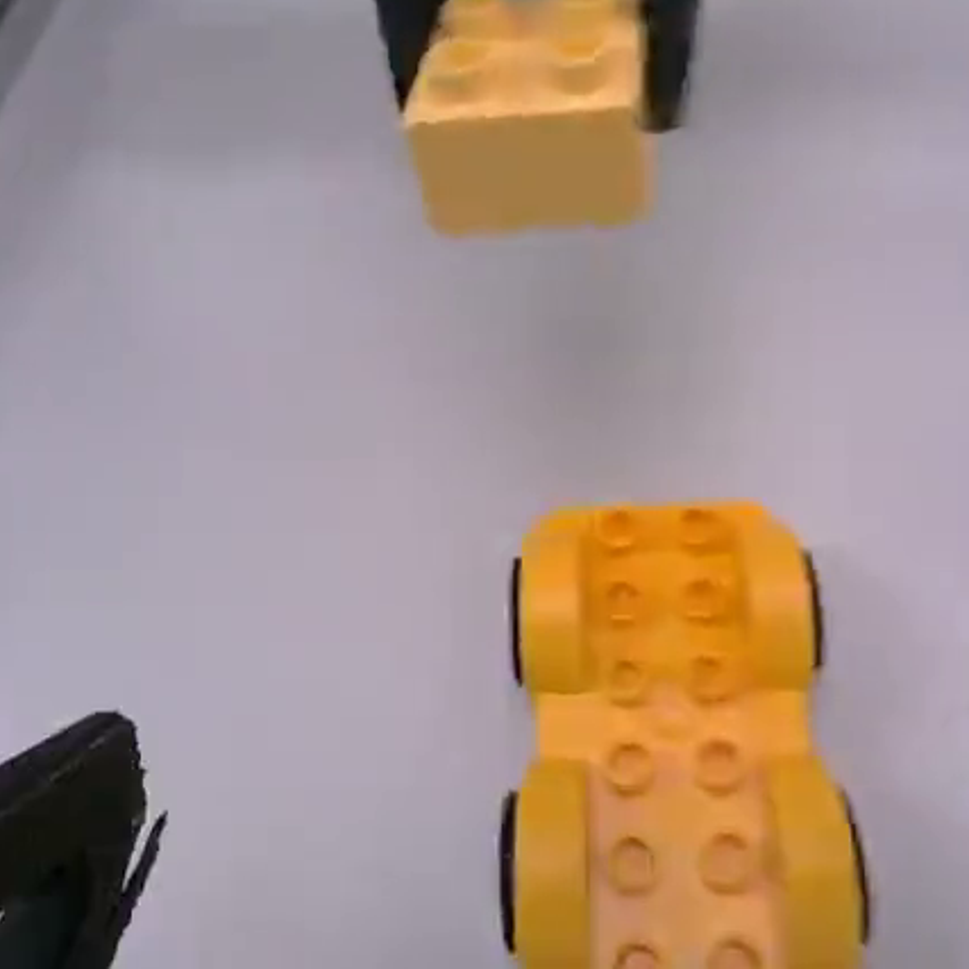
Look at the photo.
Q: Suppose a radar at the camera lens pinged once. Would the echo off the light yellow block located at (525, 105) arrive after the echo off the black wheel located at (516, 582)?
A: no
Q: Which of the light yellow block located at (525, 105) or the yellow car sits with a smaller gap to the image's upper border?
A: the light yellow block
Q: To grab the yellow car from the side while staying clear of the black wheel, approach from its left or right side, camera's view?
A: right
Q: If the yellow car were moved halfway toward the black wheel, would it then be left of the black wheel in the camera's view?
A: no
